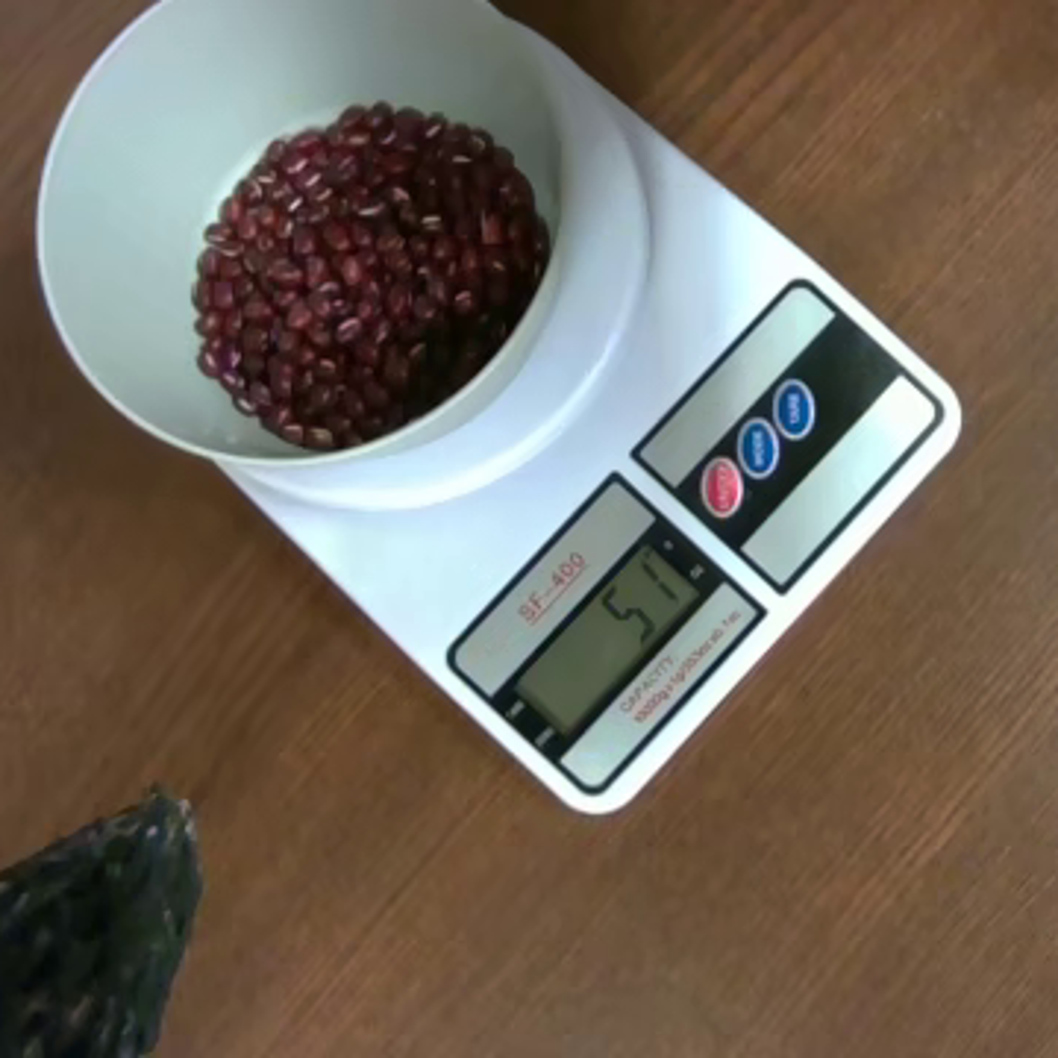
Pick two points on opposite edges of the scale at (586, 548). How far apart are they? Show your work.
Physical size ≈ 15.1 cm
Opposite edges: (386, 632), (754, 216)
Size in pixels = √((754 − 386)² + (632 − 216)²) = 555 px
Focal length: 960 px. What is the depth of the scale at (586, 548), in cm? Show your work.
Distance = focal length × physical size ÷ size in pixels = 960 × 15.1 ÷ 555 = 26.1 cm
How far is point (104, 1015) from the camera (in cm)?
8.2
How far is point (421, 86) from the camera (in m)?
0.241
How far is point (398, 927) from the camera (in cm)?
26.5
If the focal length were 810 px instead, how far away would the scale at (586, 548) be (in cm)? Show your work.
Distance = focal length × physical size ÷ size in pixels = 810 × 15.1 ÷ 555 = 22.0 cm
